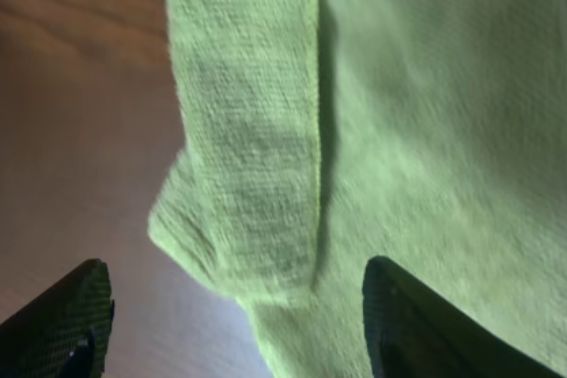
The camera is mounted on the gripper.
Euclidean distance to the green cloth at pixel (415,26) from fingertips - 11.2 centimeters
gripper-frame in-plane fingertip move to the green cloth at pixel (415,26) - right: 6.4 centimeters, up: 4.1 centimeters
